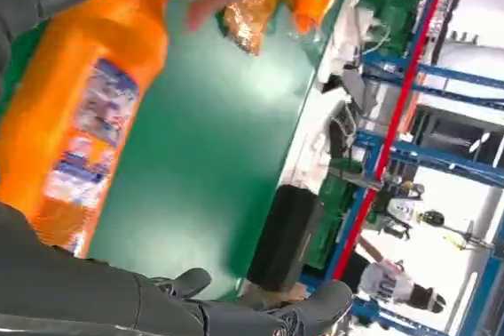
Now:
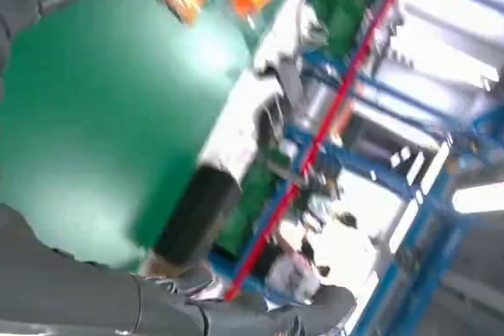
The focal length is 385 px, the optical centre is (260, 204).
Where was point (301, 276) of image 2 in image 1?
[393, 284]
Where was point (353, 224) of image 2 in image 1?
[441, 222]
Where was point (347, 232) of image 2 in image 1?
[435, 231]
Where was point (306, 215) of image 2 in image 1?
[388, 220]
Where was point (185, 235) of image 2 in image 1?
[277, 257]
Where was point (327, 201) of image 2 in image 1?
[408, 202]
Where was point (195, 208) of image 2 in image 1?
[283, 230]
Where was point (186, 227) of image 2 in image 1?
[277, 249]
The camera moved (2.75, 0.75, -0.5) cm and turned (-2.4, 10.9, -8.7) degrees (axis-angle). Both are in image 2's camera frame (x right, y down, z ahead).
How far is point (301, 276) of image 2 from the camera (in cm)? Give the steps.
Same point in image 1: (393, 284)
Lens distortion: small
Without the rotation = (393, 284) rotated by (2.4, -10.9, 8.7) degrees = (303, 277)
Parallax in x = 303 - 301 = 2 px, too small to triangulate
Depth by eye: about 271.4 cm
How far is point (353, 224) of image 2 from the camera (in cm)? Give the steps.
Same point in image 1: (441, 222)
Lens distortion: small
Without the rotation = (441, 222) rotated by (2.4, -10.9, 8.7) degrees = (355, 225)
Parallax in x = 355 - 353 = 2 px, too small to triangulate
Depth by eye: about 408.9 cm
